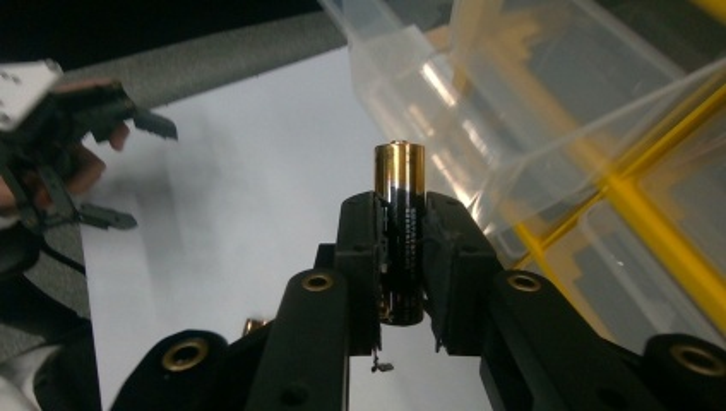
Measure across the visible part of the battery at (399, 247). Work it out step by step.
Physical size ≈ 4.8 cm
Opposite edges: (399, 141), (399, 324)
Apparent size = 324 − 141 = 183 px
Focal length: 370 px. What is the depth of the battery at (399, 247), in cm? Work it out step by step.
Depth = focal length × physical size / apparent size = 370 × 4.8 / 183 = 9.7 cm
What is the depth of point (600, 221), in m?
0.195
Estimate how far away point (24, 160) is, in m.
0.293
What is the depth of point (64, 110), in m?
0.314
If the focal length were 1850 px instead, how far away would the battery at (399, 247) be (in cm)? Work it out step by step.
Depth = focal length × physical size / apparent size = 1850 × 4.8 / 183 = 48.5 cm
